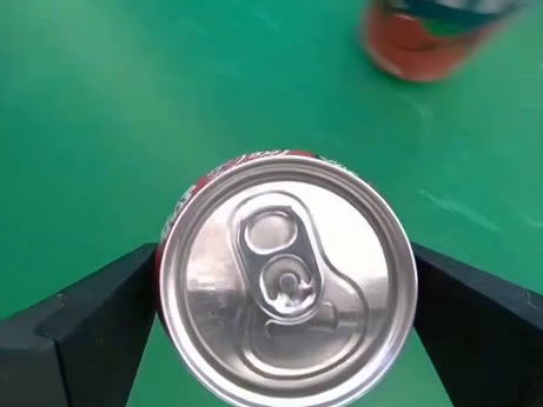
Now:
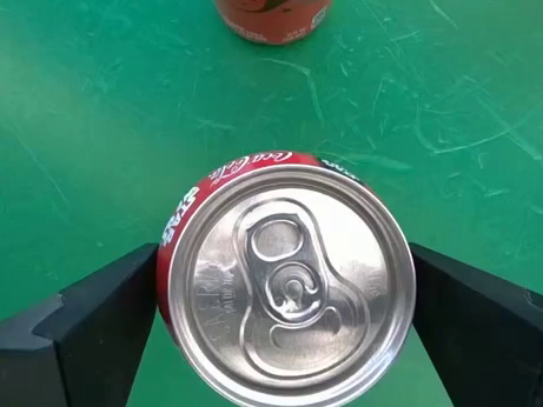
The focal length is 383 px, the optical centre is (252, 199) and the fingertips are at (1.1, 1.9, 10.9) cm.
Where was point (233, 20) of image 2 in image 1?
[379, 49]
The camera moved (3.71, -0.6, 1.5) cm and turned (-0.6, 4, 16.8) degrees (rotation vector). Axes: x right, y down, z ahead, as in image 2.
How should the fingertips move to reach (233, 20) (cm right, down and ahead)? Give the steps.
Match in image 1: (379, 49)
Lens distortion: small
Corrected for the turn = (379, 49) rotated by (0.6, -4, -16.8) degrees = (302, 21)
Shift in x = 302 - 233 = 69 px
Pixels from centre = 302 - 252 = 50 px
Depth = (focal length * move right - pixels from centre * move ahead) / shift = (383 * 3.71 - 50 * 1.5) / 69 = (1420.93 - 75) / 69 = 1345.93 / 69 = 19.5 cm
Right of the camera = (x - centre x) * depth / focal length = (233 - 252) * 19.5 / 383 = -1.0 cm
Down from the camera = (y - centre y) * depth / focal length = (20 - 199) * 19.5 / 383 = -9.1 cm
Offset = (right, down, depth) - fingertips = (-1.0, -9.1, 19.5) - (1.1, 1.9, 10.9) = (-2.1, -11.0, 8.6) cm
Is that point where the fingertips would close? no
